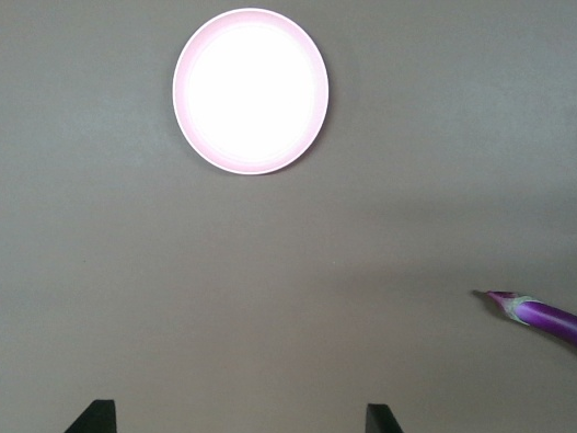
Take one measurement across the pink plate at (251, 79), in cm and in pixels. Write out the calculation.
Actual size ≈ 19.6 cm
Edge pixels: (173, 91), (327, 91)
Size in the image = 327 − 173 = 154 px
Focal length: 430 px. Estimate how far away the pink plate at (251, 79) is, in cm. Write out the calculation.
Distance = focal length × actual size / size in the image = 430 × 19.6 / 154 = 54.7 cm
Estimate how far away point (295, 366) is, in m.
0.650
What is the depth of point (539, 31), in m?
0.523
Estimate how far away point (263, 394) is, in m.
0.665
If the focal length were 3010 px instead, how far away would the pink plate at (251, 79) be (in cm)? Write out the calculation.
Distance = focal length × actual size / size in the image = 3010 × 19.6 / 154 = 383.1 cm
